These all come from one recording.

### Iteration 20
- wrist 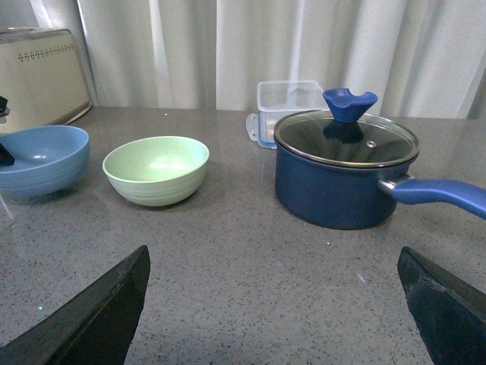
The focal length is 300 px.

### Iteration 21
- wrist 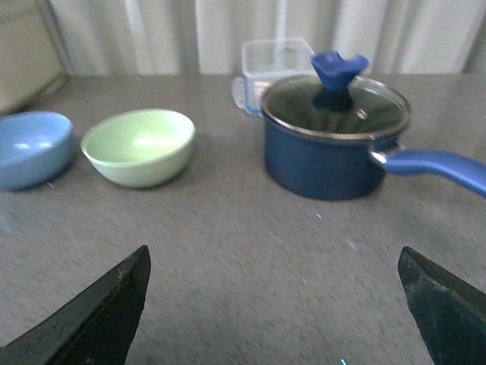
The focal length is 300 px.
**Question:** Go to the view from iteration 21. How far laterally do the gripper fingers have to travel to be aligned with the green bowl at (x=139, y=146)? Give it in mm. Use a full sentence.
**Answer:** The horizontal offset in the image from the tool tip to the green bowl at (x=139, y=146) is 171 mm to the left.

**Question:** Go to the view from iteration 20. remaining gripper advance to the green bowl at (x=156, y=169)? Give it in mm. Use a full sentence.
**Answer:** Along the gripper's pointing direction, the green bowl at (x=156, y=169) lies ahead of the fingertips by 317 mm.

